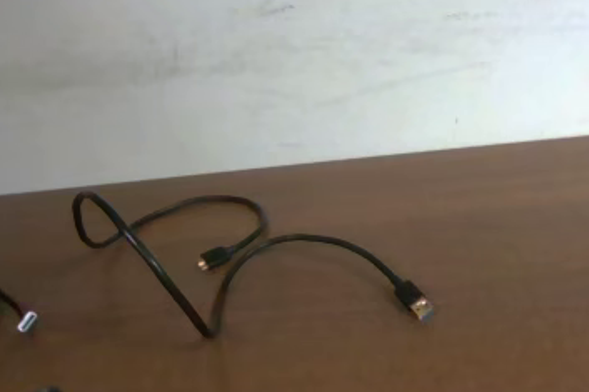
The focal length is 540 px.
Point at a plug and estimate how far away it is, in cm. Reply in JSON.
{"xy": [409, 294], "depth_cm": 38.6}
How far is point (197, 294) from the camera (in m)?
0.43
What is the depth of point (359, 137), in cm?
61.4
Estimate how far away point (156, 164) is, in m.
0.62
